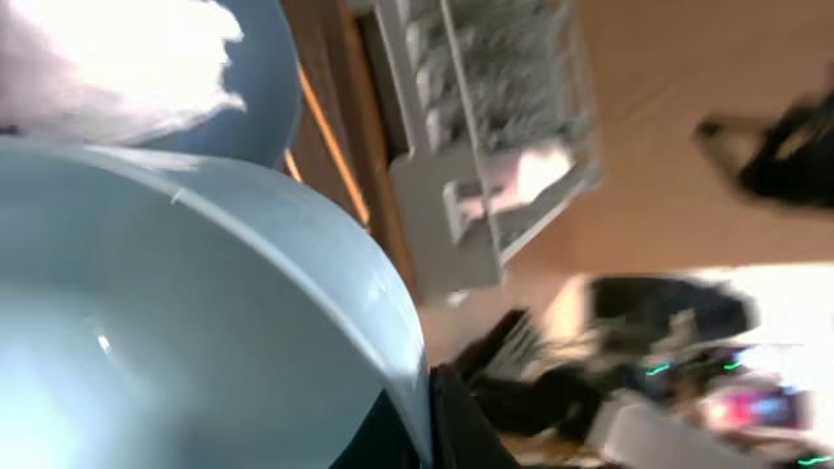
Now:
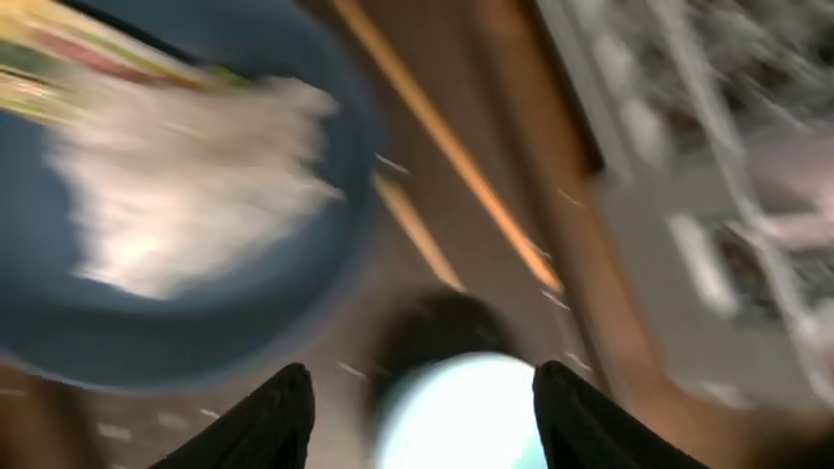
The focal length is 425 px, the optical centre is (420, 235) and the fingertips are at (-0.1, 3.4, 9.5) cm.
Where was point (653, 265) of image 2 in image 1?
[422, 214]
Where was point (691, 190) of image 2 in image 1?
[454, 168]
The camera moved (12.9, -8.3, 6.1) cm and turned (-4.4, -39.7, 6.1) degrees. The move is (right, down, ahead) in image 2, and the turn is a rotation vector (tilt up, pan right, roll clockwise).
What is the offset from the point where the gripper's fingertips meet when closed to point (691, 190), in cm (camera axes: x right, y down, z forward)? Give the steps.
Same point in image 1: (454, 168)
Lens distortion: small
Corrected for the turn = (454, 168) rotated by (4.4, 39.7, -6.1) degrees = (824, 75)
Shift in x = 824 − 691 = 133 px
Pixels from centre = 824 − 420 = 404 px
Depth = (focal length × move right − pixels from centre × move ahead) ÷ shift = (425 × 12.9 − 404 × 6.1) ÷ 133 = (5482.5 − 2464.4) ÷ 133 = 3018.1 ÷ 133 = 22.7 cm
Right of the camera ≈ 14.7 cm
Down from the camera ≈ -2.4 cm
From the fingertips = (right, down, depth) − fingertips = (14.7, -2.4, 22.7) − (-0.1, 3.4, 9.5) = (14.8, -5.8, 13.2) cm
Between the fingers? no
